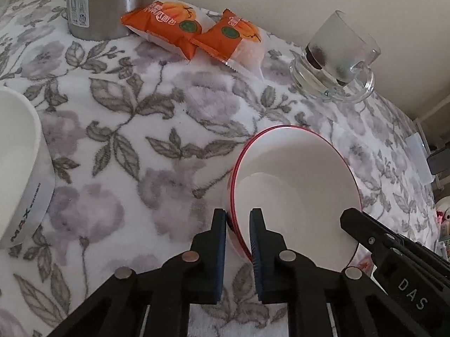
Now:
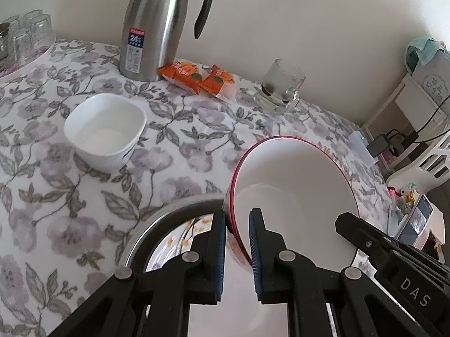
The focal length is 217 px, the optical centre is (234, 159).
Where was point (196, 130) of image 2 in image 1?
[179, 136]
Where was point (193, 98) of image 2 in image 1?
[181, 67]
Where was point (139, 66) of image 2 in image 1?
[88, 16]
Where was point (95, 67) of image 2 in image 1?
[38, 27]
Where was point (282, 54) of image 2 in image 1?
[335, 7]
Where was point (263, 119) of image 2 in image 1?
[306, 111]
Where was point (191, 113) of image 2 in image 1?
[170, 100]
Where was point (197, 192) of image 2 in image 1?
hidden
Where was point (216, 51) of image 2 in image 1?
out of view
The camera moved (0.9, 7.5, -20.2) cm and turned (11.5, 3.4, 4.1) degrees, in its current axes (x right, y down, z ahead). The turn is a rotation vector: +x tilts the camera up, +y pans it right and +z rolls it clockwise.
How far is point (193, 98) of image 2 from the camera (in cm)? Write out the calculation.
Same point in image 1: (181, 67)
Lens distortion: too large to triangulate
Estimated depth ≈ 43.1 cm
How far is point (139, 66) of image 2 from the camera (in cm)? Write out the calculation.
Same point in image 1: (88, 16)
Lens distortion: too large to triangulate
Estimated depth ≈ 37.9 cm
